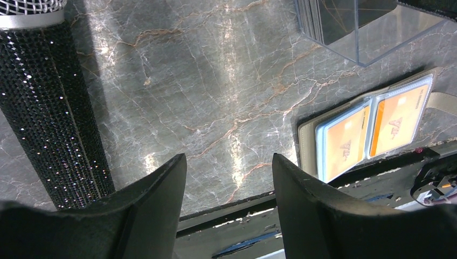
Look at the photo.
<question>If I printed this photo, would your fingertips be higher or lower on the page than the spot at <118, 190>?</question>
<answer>In the photo, the fingertips appear higher than the spot at <118, 190>.</answer>
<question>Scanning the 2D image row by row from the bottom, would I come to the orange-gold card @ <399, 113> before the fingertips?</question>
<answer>No.</answer>
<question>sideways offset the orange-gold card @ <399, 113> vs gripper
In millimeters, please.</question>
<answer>Something like 181 mm to the right.</answer>
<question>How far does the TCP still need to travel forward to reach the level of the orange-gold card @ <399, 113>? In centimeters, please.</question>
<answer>9.1 cm more.</answer>
